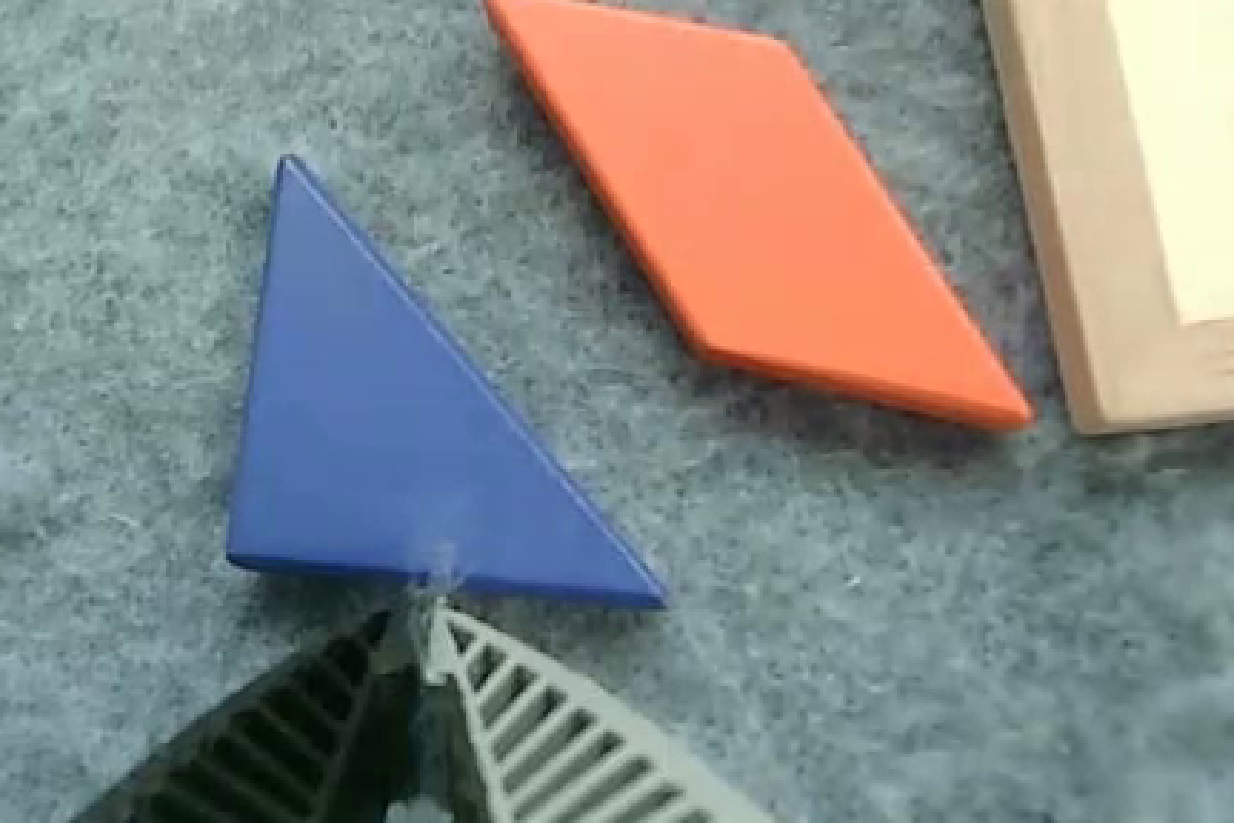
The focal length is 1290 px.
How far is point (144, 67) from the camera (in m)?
0.154
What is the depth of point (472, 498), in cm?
13.2
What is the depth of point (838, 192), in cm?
13.3
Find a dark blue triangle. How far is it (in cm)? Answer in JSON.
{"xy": [384, 432], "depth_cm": 13.4}
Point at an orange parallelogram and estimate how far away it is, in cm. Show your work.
Position in the image: (752, 201)
Edge pixels: (648, 278), (853, 141)
Size in pixels = sqrt((853 - 648)^2 + (278 - 141)^2) = 247 px
Physical size: about 2.5 cm
Distance from the camera = focal length * physical size / size in pixels = 1290 * 2.5 / 247 = 13.1 cm
